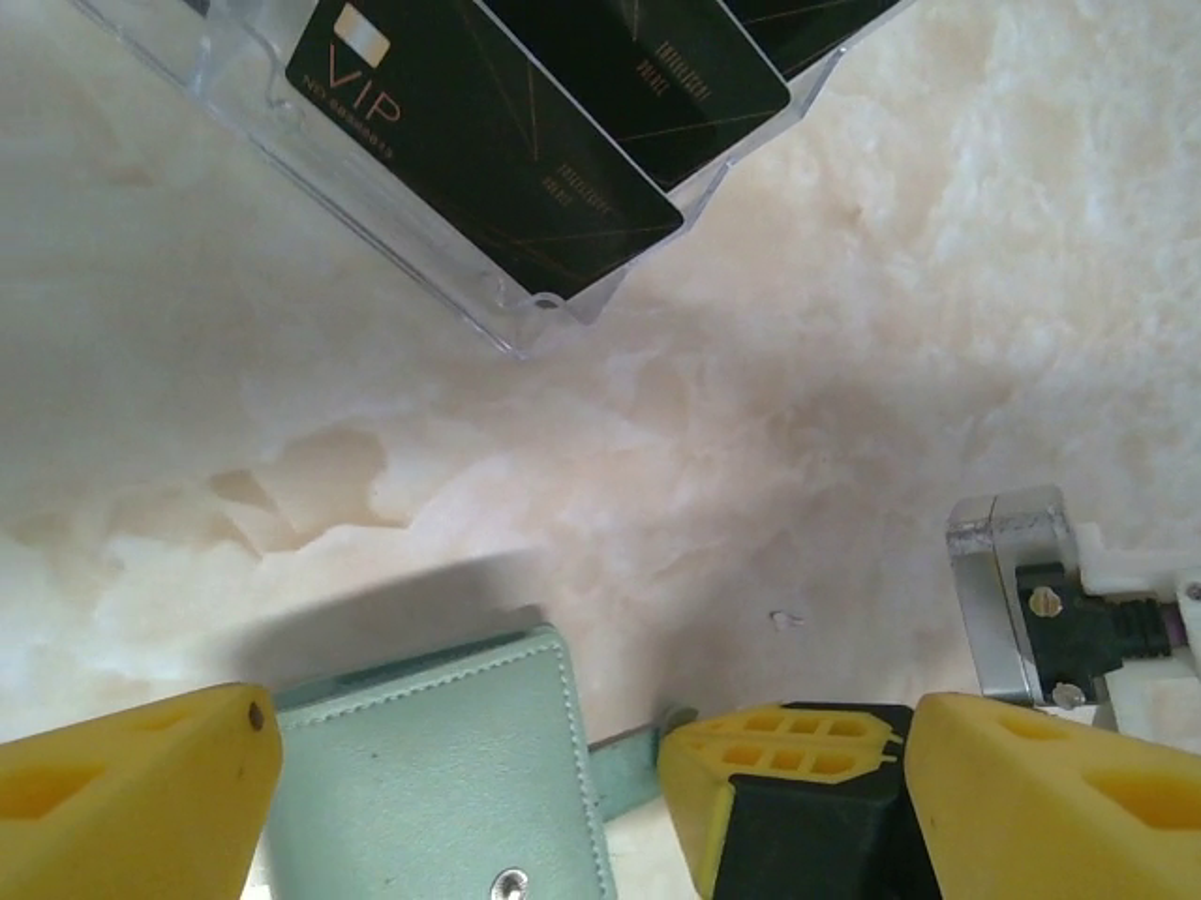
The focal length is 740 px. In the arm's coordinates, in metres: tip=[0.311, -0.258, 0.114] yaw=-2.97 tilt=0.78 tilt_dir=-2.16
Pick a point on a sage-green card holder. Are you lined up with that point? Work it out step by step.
Sage-green card holder: at (436, 782)
Going straight down, the gripper lands at: (355, 625)
Gap right in the picture ≈ 0.011 m
Gap up in the picture ≈ -0.031 m
Picture right, in the arm's axes = (cos(yaw), sin(yaw)) = (cos(-2.97), sin(-2.97)) = (-0.985, -0.171)
Picture up, in the arm's axes = (-sin(yaw), cos(yaw)) = (0.171, -0.985)
Move = gap right × picture right + gap up × picture up = 0.011 × (-0.985, -0.171) + (-0.031) × (0.171, -0.985) = (-0.016, 0.029) m
Goal = tip + move = (0.311, -0.258) + (-0.016, 0.029) = (0.295, -0.229) m
Distance to move = √((-0.016)² + 0.029²) = 0.033 m
Lined up (within 0.02 m)? 0.033 ≥ 0.02, so no
